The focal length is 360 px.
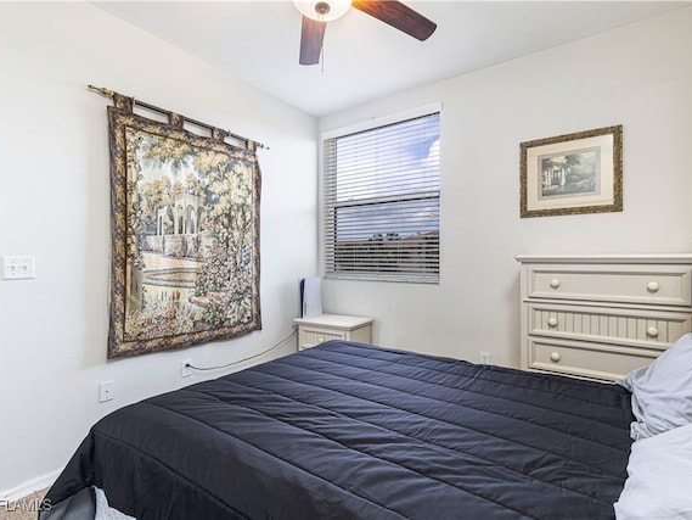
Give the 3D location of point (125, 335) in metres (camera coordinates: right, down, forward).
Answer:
(-1.34, 0.46, 2.23)

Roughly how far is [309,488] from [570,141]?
258cm

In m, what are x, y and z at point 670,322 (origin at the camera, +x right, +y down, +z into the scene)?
(1.67, 0.32, 1.78)

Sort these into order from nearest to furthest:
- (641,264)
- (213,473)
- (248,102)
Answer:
(213,473) → (641,264) → (248,102)

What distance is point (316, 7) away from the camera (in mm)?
1665

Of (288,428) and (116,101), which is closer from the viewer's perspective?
(288,428)

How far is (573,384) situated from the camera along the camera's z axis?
1.47 metres

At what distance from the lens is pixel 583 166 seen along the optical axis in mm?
2335

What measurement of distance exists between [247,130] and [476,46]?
6.03 ft

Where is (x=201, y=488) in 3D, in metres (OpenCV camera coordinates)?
(-0.39, 0.63, 0.99)

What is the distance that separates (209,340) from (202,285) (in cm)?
42

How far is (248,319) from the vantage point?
2.99m

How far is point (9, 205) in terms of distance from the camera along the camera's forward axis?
1817mm

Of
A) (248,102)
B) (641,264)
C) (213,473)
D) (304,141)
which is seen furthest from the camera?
(304,141)

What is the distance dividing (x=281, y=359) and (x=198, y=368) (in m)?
1.07

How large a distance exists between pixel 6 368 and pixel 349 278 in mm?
2424

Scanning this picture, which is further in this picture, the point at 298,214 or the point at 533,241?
the point at 298,214

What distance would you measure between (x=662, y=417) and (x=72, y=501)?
2.00 m

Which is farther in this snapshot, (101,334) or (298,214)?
(298,214)

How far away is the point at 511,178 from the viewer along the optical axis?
2.60 metres

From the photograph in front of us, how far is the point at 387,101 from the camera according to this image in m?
3.22

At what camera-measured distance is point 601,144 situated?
89.4 inches

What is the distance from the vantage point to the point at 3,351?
1801 mm
